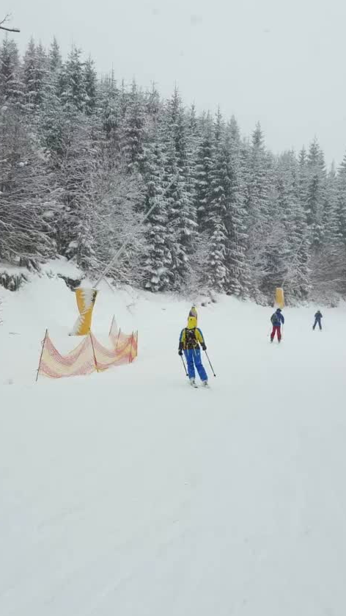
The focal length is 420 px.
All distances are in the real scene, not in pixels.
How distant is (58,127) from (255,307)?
23.5 meters

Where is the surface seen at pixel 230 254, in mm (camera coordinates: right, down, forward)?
(5463, -5090, 41206)

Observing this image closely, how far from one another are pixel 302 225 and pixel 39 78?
3393 centimetres

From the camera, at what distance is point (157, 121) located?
40.9 meters

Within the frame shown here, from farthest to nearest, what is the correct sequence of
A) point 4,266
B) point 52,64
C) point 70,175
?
point 52,64 → point 70,175 → point 4,266

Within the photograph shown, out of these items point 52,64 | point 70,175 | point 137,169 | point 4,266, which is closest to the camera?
point 4,266

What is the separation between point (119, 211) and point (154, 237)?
352cm

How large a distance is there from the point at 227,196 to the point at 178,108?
9.79 meters

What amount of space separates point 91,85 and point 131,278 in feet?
68.3

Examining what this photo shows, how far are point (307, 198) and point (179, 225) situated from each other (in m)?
32.8

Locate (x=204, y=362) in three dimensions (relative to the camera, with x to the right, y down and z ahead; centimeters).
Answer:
(109, 193, 1479)

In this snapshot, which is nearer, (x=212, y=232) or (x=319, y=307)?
(x=212, y=232)

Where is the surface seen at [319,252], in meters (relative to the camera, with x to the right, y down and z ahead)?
(19.96, -7.44, 59.94)

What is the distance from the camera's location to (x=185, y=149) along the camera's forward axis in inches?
1514

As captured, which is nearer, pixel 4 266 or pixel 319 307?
pixel 4 266

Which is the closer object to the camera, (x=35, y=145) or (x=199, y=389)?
(x=199, y=389)

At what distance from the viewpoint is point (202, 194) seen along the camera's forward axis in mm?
42063

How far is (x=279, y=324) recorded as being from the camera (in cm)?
2191

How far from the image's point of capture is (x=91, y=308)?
1783 cm

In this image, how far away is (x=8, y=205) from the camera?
21.3 metres

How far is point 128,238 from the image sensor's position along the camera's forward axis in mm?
29746

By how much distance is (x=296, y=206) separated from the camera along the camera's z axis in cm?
5367

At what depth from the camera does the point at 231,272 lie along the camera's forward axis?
41.0 m
